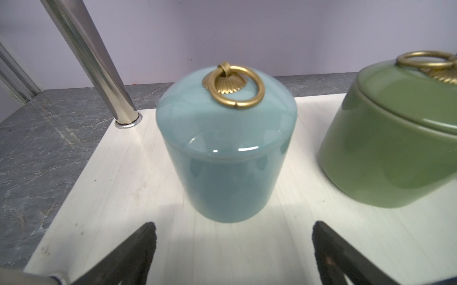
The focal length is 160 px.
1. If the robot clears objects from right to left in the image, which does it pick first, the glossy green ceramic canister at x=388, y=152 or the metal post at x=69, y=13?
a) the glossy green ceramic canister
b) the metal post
a
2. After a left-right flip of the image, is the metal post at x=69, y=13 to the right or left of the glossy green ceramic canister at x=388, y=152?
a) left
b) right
b
